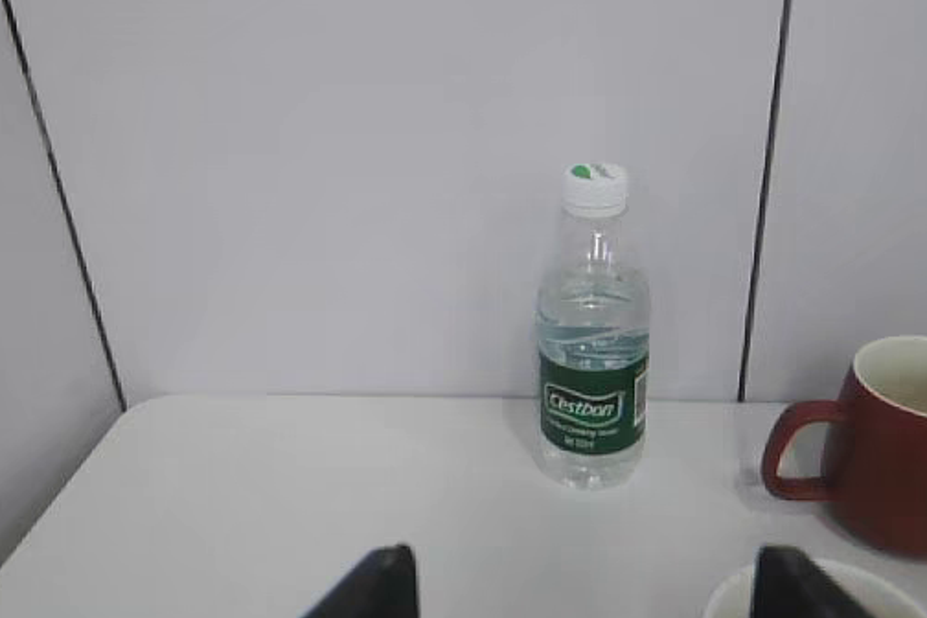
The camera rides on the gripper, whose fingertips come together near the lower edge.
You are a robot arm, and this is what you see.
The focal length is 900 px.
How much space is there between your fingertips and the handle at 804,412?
approx 349 mm
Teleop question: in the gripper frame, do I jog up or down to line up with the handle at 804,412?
Go down.
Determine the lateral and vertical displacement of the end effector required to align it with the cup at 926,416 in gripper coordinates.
The gripper should go 161 mm right and 96 mm down.
